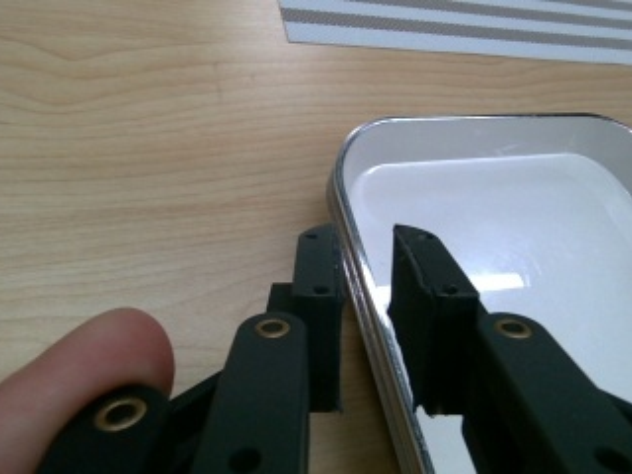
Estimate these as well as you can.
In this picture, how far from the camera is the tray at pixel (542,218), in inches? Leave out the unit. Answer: 7.1
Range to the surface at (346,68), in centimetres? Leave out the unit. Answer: 21.0
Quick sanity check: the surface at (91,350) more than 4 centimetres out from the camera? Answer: Yep.
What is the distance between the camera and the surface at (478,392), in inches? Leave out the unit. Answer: 2.8
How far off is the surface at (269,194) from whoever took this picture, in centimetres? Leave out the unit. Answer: 16.5
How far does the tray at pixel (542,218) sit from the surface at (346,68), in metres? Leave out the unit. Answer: 0.115
